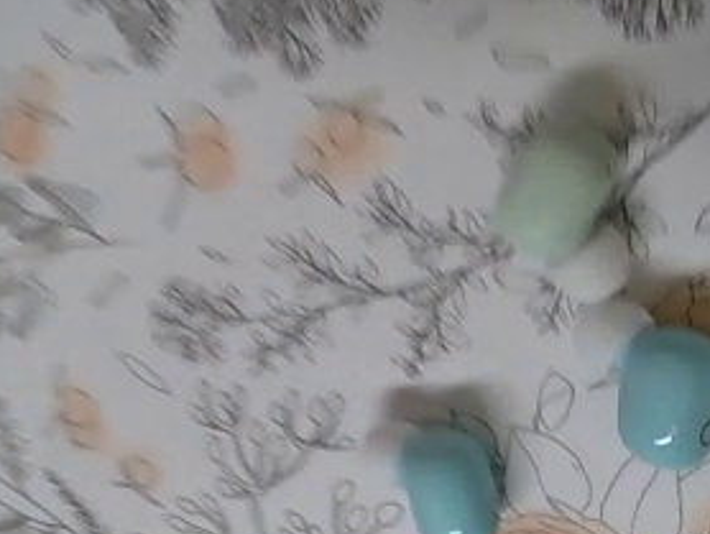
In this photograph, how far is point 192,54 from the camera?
18.5cm

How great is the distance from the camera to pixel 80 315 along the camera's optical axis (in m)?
0.211

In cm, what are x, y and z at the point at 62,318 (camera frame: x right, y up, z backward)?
(-6.3, -1.1, -21.3)

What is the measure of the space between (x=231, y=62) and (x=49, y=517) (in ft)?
0.380

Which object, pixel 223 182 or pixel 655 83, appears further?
pixel 223 182

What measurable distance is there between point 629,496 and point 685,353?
0.032 metres

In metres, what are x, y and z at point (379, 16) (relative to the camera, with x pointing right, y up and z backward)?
(0.004, 0.042, -0.168)

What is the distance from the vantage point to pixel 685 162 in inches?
5.96

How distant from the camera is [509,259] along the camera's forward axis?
0.546 ft

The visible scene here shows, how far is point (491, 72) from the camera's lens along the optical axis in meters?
0.162

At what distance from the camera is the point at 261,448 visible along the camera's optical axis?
0.197 meters

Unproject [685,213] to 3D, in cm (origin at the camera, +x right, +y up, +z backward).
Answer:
(5.0, 0.8, -15.3)

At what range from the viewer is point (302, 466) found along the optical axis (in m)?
0.193

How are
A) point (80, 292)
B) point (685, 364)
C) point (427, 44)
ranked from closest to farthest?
point (685, 364) < point (427, 44) < point (80, 292)

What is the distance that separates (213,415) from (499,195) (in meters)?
0.075

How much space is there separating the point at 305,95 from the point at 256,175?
0.018 meters

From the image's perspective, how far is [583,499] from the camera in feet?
0.555

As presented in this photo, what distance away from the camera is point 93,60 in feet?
0.643

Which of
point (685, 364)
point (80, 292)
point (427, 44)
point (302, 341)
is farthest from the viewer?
point (80, 292)

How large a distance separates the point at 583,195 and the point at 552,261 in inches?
0.49

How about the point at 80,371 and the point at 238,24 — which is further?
the point at 80,371
